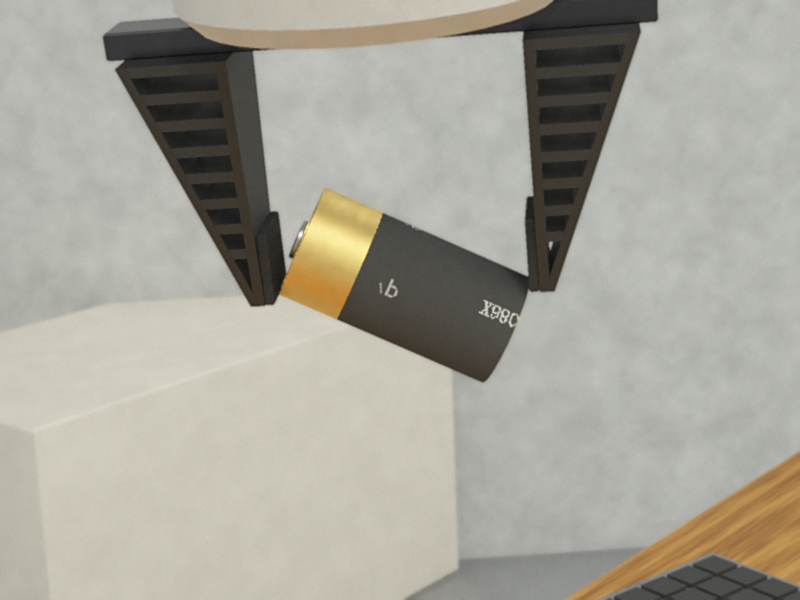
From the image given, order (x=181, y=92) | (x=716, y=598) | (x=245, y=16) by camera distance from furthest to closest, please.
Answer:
(x=716, y=598)
(x=181, y=92)
(x=245, y=16)

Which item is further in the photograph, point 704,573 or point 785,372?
point 785,372

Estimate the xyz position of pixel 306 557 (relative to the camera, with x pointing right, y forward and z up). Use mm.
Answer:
(-145, 2393, -400)

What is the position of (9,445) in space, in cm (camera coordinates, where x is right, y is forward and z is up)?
(-50.6, 199.5, -18.9)

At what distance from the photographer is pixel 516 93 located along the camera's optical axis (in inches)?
101.14

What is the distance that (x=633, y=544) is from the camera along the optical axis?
2777 mm

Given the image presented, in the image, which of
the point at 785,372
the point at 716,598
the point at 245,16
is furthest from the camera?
the point at 785,372

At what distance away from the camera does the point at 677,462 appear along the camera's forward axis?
274.6 cm

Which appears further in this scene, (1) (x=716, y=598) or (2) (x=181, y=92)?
(1) (x=716, y=598)

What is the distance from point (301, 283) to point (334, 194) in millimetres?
21

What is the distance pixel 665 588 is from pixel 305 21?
0.54m

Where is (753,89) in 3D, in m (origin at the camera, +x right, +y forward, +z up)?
(0.596, 2.597, 0.355)

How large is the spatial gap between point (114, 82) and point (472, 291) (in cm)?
226.5

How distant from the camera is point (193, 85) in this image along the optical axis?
0.32 meters

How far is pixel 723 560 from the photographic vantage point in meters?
0.79

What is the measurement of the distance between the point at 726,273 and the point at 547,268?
2.40 meters

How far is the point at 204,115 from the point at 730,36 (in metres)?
2.36

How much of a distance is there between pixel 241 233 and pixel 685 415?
2.46m

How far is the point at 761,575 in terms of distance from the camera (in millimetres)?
770

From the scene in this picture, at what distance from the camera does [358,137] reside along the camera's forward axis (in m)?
2.57

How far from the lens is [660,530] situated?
2775 millimetres

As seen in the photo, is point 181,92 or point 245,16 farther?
point 181,92

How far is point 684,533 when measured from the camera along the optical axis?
86.8 cm
